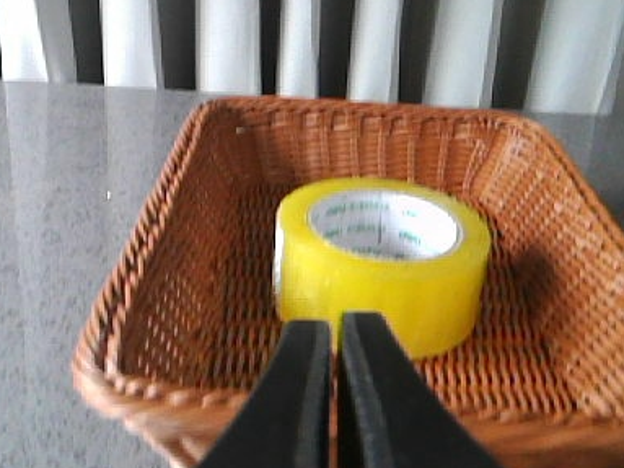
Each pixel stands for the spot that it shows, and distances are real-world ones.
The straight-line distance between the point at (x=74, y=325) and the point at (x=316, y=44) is 17.0 inches.
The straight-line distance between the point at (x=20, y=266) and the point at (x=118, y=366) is 8.1 inches.
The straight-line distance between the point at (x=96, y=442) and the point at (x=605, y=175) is 18.2 inches.
